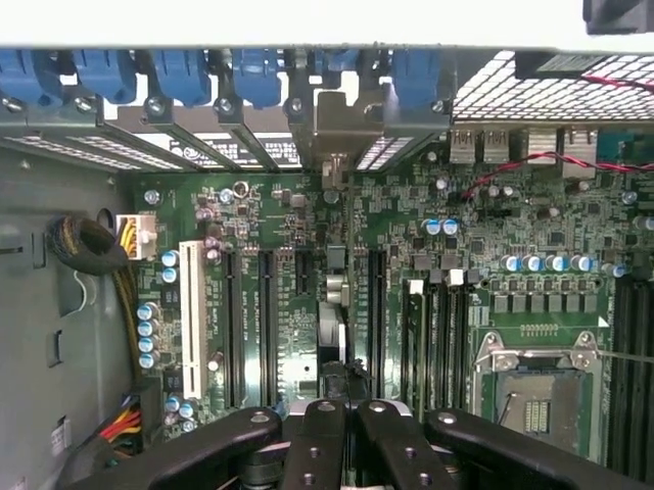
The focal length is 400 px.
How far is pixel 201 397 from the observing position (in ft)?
0.726

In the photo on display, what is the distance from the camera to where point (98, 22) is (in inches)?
2.88

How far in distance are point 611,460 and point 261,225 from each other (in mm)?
249

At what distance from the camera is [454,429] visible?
0.096 metres

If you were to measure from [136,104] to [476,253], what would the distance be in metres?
0.186

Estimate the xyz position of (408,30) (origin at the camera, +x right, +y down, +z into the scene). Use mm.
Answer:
(15, -41, 75)

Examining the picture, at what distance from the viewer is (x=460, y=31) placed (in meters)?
0.075

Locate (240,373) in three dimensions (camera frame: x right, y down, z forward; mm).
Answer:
(-49, 71, 230)

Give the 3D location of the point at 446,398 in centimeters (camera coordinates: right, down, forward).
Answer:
(7.0, 8.7, 23.3)

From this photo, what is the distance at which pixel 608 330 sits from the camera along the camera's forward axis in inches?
9.18

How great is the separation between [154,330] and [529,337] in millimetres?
215

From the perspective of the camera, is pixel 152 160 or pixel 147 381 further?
pixel 147 381

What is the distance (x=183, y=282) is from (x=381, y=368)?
0.120 meters

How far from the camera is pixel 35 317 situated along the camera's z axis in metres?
0.158

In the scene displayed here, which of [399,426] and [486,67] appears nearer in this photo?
[399,426]

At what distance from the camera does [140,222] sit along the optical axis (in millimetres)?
206

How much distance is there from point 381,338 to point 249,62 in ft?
0.555

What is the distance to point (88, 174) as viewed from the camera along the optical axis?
0.631ft

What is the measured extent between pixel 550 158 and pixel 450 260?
7.2 centimetres

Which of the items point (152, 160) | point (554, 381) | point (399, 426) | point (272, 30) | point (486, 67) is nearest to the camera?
point (272, 30)

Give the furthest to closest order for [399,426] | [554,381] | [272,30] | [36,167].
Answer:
[554,381] → [36,167] → [399,426] → [272,30]

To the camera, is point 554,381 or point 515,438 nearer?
point 515,438

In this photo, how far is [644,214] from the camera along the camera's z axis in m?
0.229
